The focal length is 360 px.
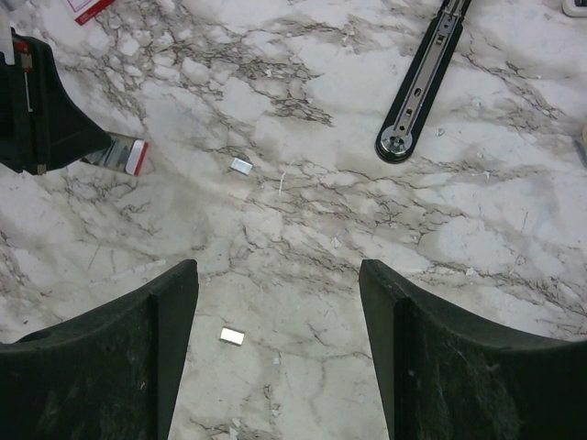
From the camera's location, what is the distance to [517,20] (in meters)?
0.35

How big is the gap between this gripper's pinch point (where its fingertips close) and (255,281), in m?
0.21

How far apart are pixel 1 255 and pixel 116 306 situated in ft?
1.36

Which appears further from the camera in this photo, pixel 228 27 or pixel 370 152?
pixel 228 27

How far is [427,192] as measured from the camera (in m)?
0.34

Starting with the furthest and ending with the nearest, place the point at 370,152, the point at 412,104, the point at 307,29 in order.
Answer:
the point at 307,29 > the point at 370,152 > the point at 412,104

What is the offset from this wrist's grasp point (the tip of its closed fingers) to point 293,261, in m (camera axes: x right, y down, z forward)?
(0.006, 0.020, 0.197)

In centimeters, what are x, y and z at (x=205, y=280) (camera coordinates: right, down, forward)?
(-8.8, 5.8, 35.7)

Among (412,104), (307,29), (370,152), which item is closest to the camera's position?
(412,104)

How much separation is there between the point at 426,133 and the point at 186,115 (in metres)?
0.25

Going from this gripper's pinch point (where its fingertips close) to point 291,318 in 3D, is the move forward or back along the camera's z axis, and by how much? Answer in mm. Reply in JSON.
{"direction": "forward", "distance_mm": 189}

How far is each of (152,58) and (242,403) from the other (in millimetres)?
379

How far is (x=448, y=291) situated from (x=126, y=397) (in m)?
0.30

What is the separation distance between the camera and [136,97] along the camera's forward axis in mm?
401

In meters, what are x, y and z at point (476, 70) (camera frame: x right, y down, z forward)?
(0.175, -0.147, 0.346)

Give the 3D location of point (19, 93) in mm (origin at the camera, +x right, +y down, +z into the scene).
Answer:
(-192, -89, 248)

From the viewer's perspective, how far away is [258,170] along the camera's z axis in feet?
1.20

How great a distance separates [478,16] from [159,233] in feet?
1.27

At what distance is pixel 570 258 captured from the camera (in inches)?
12.14

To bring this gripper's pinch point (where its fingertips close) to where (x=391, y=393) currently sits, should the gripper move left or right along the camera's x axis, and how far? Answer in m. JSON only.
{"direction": "right", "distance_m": 0.035}

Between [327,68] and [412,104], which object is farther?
[327,68]

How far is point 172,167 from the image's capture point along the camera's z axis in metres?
0.38

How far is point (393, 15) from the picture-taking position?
1.206 feet

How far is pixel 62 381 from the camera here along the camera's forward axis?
2.36 inches

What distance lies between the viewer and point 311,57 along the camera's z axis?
0.37m

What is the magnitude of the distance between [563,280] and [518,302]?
1.66 inches
